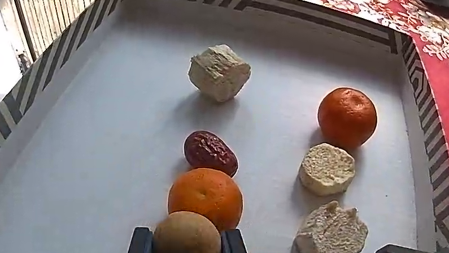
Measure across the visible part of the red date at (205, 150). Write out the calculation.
Physical size ≈ 2.6 cm
Opposite edges: (183, 146), (237, 157)
Apparent size = √((237 − 183)² + (157 − 146)²) = 55 px
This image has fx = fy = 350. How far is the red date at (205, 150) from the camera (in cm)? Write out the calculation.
Distance = focal length × physical size ÷ apparent size = 350 × 2.6 ÷ 55 = 16.5 cm
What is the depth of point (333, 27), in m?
0.22
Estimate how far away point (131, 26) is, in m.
0.24
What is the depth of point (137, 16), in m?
0.25
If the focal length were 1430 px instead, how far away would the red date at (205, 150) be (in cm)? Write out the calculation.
Distance = focal length × physical size ÷ apparent size = 1430 × 2.6 ÷ 55 = 67.6 cm
